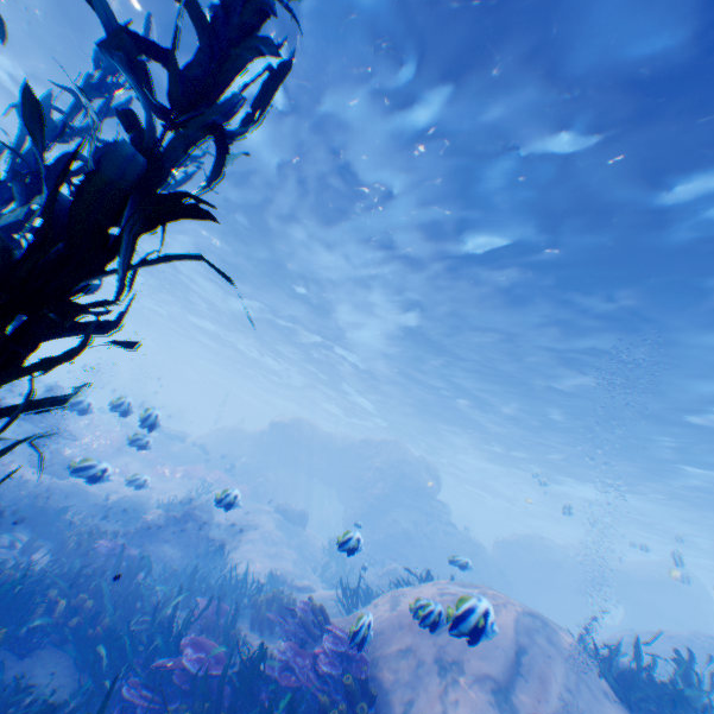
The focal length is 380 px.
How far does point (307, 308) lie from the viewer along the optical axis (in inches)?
851

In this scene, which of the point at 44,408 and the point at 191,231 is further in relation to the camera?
the point at 191,231

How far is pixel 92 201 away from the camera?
4.83ft

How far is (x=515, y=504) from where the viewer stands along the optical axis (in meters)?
46.9

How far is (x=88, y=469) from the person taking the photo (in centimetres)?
717

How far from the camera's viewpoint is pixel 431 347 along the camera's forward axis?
19.5m

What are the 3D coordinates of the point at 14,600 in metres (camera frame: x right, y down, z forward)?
(-5.52, 3.93, 6.18)

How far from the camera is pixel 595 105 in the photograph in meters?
7.54

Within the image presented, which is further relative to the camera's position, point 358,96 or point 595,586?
point 595,586

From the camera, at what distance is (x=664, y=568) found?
2757cm

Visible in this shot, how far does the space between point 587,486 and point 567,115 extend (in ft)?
95.2

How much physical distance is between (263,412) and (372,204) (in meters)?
60.7

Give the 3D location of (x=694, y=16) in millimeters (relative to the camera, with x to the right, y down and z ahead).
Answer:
(5328, -5385, 5971)

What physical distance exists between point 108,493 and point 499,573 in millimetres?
24679

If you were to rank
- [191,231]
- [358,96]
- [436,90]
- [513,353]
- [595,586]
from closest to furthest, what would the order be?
1. [436,90]
2. [358,96]
3. [513,353]
4. [191,231]
5. [595,586]

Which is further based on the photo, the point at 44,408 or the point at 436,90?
the point at 436,90

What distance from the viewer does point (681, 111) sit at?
706 centimetres

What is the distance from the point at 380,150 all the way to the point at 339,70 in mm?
2109

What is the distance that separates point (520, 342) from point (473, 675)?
12.3m

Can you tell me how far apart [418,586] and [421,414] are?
70.6 feet

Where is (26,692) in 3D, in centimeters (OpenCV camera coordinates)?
(-423, 429, 489)

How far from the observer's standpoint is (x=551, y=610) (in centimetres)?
2646

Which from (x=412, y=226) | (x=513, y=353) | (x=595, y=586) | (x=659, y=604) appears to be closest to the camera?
(x=412, y=226)
